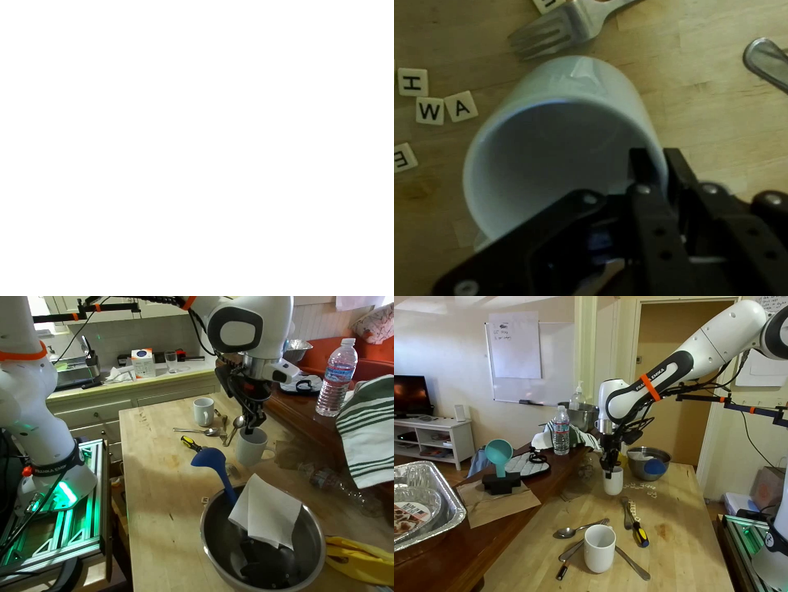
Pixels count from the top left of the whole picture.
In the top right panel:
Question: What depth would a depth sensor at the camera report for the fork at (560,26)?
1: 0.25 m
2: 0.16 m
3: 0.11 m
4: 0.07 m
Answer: 1

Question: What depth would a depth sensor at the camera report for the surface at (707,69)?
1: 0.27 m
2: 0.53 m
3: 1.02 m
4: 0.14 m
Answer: 1

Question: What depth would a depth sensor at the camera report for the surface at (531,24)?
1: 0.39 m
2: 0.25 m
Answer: 2

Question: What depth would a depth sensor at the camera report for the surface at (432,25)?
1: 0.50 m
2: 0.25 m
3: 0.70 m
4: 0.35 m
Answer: 2

